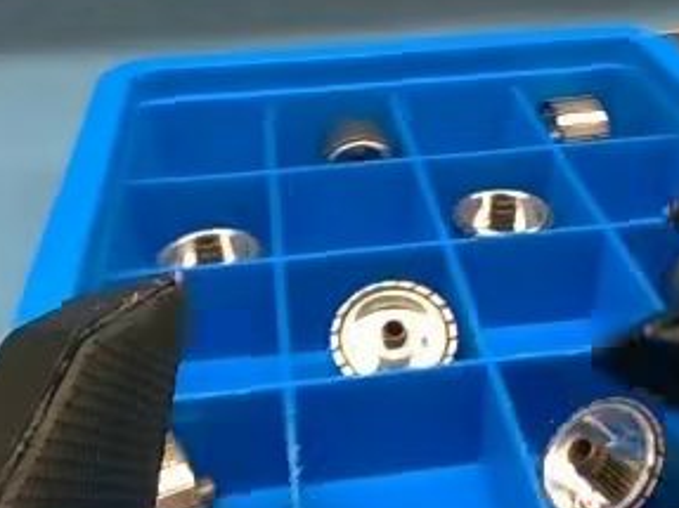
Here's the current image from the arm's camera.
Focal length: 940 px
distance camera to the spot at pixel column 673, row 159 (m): 0.334
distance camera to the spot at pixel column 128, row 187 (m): 0.315
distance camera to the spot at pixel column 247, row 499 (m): 0.248
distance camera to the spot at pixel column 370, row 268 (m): 0.283
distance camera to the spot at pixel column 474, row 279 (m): 0.291
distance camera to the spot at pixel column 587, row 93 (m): 0.372
